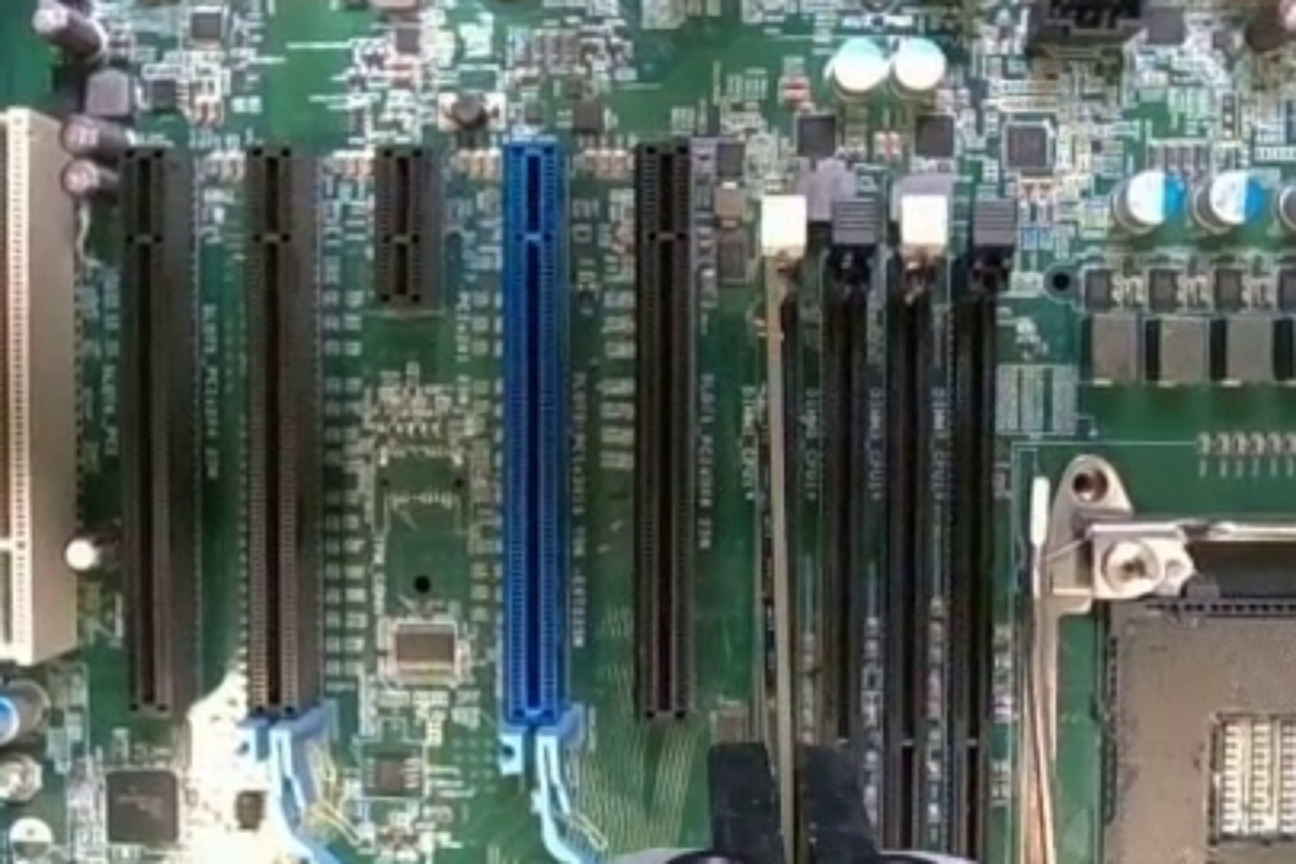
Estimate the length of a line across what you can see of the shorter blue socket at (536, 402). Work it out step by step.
Physical span ≈ 8.9 cm
Endpoints: (536, 139), (536, 728)
Span in the image = 728 − 139 = 589 px
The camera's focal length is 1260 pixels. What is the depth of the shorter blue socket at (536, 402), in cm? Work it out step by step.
Distance = focal length × physical span / span in the image = 1260 × 8.9 / 589 = 19.0 cm
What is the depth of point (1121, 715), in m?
0.199
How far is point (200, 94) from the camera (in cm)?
20.2
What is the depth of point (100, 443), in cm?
20.3
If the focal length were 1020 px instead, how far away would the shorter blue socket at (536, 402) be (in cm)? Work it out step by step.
Distance = focal length × physical span / span in the image = 1020 × 8.9 / 589 = 15.4 cm
